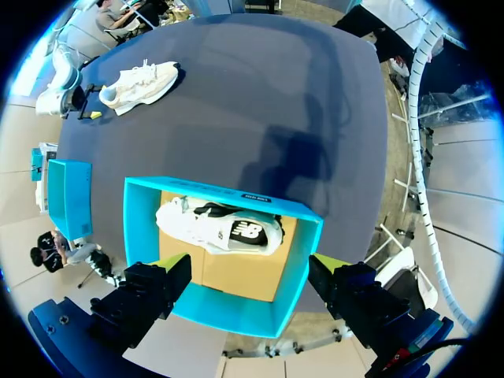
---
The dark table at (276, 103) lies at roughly 36 centimeters from the camera.
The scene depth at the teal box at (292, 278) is 30 centimeters.
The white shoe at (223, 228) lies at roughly 29 centimeters from the camera.
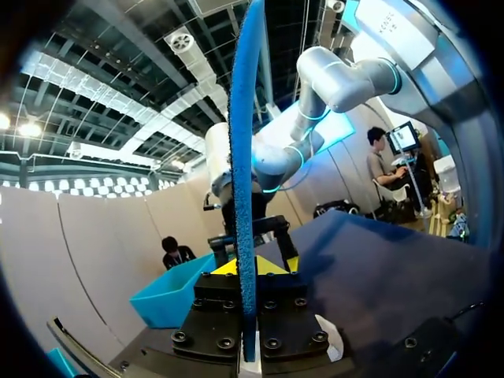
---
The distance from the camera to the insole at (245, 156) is 6 centimeters.
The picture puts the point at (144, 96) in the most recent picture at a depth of 365 centimeters.
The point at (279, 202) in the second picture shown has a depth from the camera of 231 centimeters.
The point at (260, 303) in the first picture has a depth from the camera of 39 centimeters.
